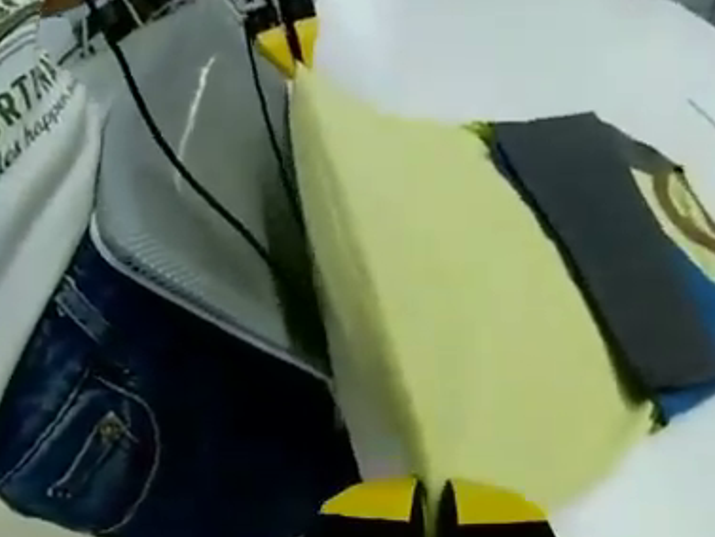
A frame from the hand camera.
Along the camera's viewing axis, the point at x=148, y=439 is 17.8 cm out.
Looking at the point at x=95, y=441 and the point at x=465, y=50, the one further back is the point at x=465, y=50.
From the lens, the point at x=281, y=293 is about 27.7 cm away.
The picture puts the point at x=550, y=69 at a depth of 46.5 cm.
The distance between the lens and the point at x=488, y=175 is 32.8 cm.
